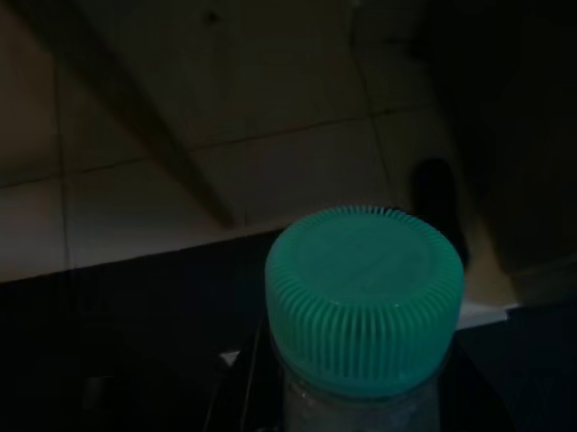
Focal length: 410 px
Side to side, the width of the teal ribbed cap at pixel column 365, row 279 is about 1.2 in.
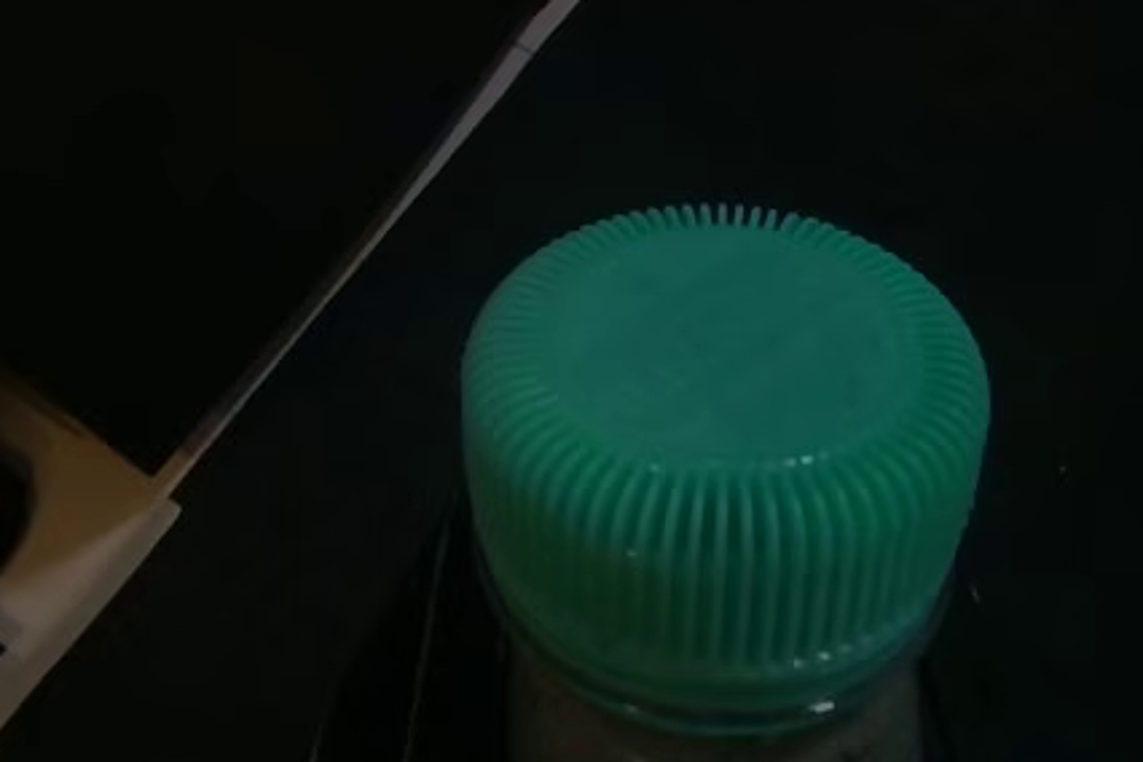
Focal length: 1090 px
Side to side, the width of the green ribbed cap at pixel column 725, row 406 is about 1.2 in.
